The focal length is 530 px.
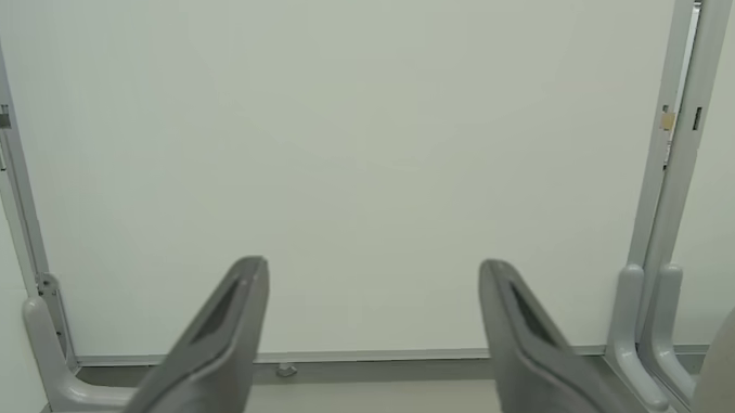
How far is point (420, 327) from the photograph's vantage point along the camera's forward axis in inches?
35.52

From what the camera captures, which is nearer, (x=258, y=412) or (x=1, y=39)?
(x=1, y=39)

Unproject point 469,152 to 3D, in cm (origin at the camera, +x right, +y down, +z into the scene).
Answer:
(15.5, -8.2, 81.7)

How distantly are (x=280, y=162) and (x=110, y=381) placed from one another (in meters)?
0.51

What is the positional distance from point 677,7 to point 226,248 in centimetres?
75.4

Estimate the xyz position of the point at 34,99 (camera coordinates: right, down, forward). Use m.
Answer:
(-0.475, -0.154, 0.749)

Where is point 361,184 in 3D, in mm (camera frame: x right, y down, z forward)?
(-9, -33, 820)

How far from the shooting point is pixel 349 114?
78.7 cm

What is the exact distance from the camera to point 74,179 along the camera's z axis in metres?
0.79

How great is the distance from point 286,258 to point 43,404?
419mm

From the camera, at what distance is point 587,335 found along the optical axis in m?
0.92

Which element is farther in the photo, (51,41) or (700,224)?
(700,224)

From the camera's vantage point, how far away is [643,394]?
0.82 m

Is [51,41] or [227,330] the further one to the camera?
[51,41]

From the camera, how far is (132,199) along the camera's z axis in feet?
2.64

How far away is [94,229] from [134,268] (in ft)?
0.28

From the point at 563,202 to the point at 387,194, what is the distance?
28.1 centimetres

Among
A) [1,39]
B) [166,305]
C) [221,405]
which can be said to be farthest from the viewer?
[166,305]

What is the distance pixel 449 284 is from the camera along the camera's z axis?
88.1cm

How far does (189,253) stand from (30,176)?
0.846 feet

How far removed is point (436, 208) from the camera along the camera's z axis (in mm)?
839

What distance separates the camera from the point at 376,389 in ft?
3.05

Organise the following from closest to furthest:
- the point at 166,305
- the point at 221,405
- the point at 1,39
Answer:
the point at 221,405 → the point at 1,39 → the point at 166,305
